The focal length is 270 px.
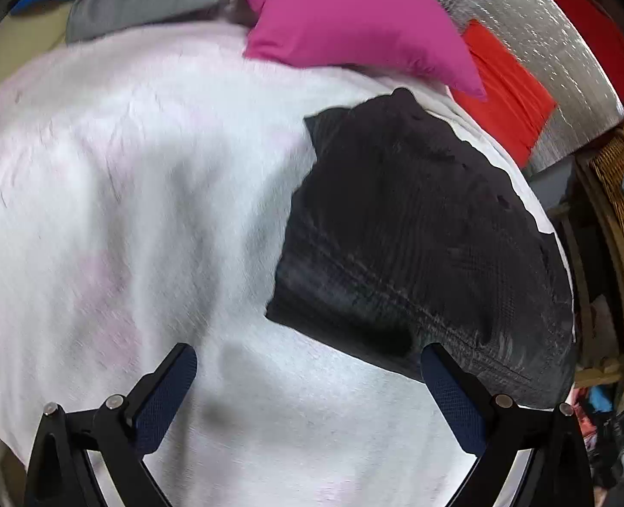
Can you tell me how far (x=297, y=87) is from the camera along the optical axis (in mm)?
243

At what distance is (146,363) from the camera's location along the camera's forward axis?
110 millimetres

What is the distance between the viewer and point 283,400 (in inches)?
5.17

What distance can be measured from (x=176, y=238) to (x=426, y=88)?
18.51 inches

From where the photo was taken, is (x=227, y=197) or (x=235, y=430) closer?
(x=235, y=430)

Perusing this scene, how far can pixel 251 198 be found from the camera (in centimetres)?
17.0

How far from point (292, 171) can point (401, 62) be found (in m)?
0.269

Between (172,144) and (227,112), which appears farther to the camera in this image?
(227,112)

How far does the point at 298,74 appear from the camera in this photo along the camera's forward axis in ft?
0.838

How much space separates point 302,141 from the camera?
8.25 inches

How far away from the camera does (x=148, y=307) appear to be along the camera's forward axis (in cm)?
12.1

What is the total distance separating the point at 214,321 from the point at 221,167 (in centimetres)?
10.4

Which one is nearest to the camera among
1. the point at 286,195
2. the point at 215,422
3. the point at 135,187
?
the point at 215,422

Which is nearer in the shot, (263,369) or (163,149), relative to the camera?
(263,369)

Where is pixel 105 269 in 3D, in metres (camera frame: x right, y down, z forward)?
(-0.117, 0.007, 0.117)

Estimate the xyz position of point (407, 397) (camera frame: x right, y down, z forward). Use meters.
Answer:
(0.070, 0.103, 0.162)

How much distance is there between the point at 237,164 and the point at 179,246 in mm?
73

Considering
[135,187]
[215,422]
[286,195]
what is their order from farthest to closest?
[286,195] > [135,187] > [215,422]

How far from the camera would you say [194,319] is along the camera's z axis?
0.128 metres

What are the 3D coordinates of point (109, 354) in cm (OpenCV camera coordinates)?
(-10.8, 5.3, 10.3)

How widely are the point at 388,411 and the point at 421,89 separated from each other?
1.575 ft

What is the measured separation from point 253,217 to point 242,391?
10.5cm

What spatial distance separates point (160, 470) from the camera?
0.090m
